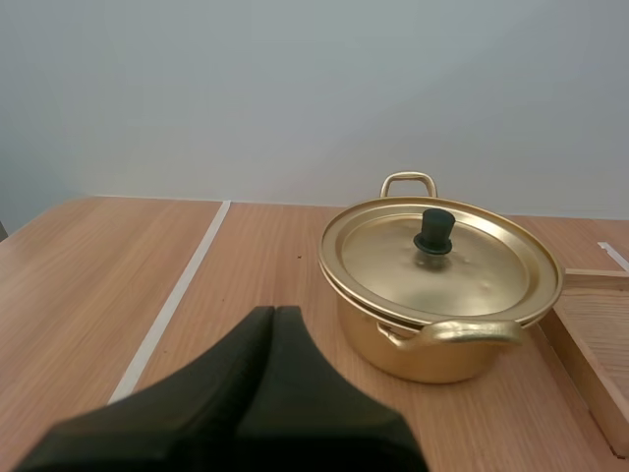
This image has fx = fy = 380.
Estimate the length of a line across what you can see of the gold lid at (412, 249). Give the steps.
True size ≈ 16.8 cm
Endpoints: (343, 211), (536, 317)
Size in the image = √((536 − 343)² + (317 − 211)²) = 220 px
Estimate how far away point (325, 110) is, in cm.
43.2
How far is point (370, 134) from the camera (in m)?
0.444
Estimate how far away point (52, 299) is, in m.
0.332
